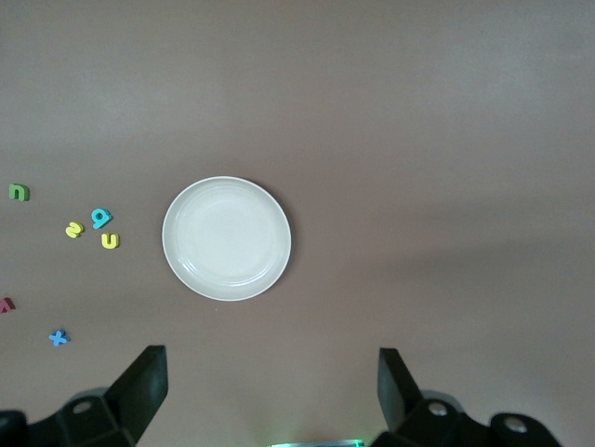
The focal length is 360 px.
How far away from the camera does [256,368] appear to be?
2.073ft

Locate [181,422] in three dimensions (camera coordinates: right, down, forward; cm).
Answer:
(-21.8, 36.5, 66.0)

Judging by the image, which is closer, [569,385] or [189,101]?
[189,101]

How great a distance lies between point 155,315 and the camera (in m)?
0.611

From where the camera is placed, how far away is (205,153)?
548 mm

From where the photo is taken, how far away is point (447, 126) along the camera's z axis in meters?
0.537

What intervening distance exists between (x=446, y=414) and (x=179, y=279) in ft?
1.812

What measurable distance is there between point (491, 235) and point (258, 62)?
1.469ft

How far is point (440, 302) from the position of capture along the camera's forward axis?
1.971ft

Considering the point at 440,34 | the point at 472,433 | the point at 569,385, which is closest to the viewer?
the point at 472,433

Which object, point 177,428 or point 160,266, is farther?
point 177,428

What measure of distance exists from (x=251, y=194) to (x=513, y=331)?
1.644ft

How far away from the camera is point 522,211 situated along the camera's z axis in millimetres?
565

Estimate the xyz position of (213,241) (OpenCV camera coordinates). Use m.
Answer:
(-0.138, 0.027, 0.574)

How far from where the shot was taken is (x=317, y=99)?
0.529m

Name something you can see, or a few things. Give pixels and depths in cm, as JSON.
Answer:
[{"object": "beige plate", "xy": [227, 238], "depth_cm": 57.3}]

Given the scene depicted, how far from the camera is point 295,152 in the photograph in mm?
547

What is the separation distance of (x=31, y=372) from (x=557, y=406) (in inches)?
37.32
